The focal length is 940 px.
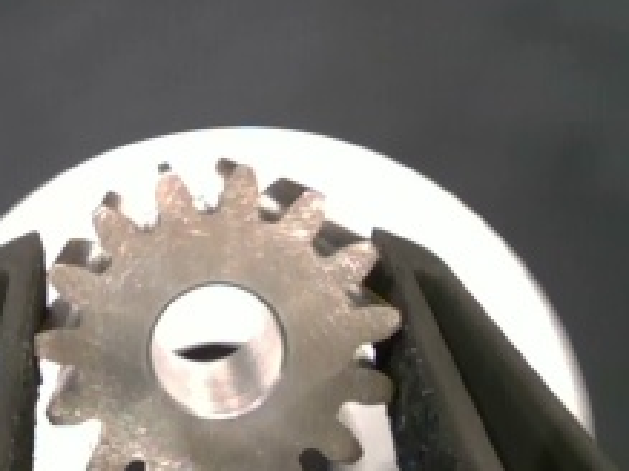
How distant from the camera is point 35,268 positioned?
10.6cm

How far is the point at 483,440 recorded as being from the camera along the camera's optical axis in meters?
0.091

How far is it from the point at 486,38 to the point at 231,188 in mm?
109

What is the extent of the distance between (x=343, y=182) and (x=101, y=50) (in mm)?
60

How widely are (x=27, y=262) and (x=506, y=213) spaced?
116 mm

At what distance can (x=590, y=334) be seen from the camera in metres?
0.196

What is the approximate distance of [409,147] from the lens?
0.649ft

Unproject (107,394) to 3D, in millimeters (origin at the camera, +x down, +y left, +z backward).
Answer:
(18, 24, -104)

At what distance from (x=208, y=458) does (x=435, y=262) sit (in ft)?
0.116

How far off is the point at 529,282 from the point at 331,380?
0.092m

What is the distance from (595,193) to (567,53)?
0.028 meters

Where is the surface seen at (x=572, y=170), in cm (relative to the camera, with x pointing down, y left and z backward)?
(-1.2, -4.8, -19.7)

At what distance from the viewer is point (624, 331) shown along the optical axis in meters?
0.196

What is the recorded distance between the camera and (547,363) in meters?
0.190

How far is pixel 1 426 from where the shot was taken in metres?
0.083

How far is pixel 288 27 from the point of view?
0.655 ft

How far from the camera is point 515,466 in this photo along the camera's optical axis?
0.098m

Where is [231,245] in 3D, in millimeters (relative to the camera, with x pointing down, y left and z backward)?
(1, 10, -104)
